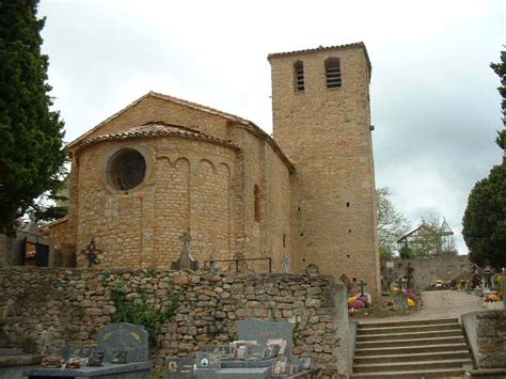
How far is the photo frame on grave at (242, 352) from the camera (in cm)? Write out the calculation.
Edges: (242, 344), (242, 359)
True span ≈ 27.9 cm
Apparent span = 359 - 344 = 15 px
Focal length ≈ 600 px
Distance from the camera = focal length * true span / apparent span = 600 * 27.9 / 15 = 1116.0 cm
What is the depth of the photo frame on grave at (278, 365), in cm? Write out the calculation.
Edges: (279, 357), (279, 374)
True span ≈ 29.7 cm
Apparent span = 374 - 357 = 17 px
Distance from the camera = focal length * true span / apparent span = 600 * 29.7 / 17 = 1048.2 cm
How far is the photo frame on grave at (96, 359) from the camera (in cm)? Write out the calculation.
Edges: (87, 359), (103, 359)
True span ≈ 28.6 cm
Apparent span = 103 - 87 = 16 px
Distance from the camera = focal length * true span / apparent span = 600 * 28.6 / 16 = 1072.5 cm
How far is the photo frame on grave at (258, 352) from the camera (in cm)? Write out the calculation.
Edges: (249, 351), (265, 351)
True span ≈ 29.5 cm
Apparent span = 265 - 249 = 16 px
Distance from the camera = focal length * true span / apparent span = 600 * 29.5 / 16 = 1106.2 cm
